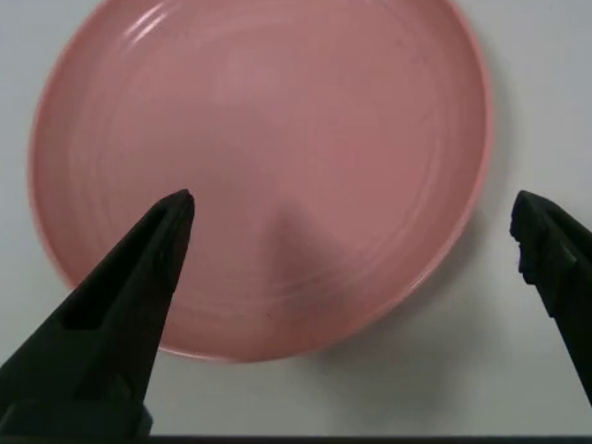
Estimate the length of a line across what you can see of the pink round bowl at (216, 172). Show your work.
True span ~ 16.4 cm
Endpoints: (30, 172), (483, 172)
Apparent span = 483 - 30 = 453 px
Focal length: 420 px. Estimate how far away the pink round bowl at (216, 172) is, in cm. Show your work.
Distance = focal length * true span / apparent span = 420 * 16.4 / 453 = 15.2 cm
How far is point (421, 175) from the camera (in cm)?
14.5
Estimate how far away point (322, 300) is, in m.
0.140
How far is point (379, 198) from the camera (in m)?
0.149
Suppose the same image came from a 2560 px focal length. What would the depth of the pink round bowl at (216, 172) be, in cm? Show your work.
Distance = focal length * true span / apparent span = 2560 * 16.4 / 453 = 92.7 cm
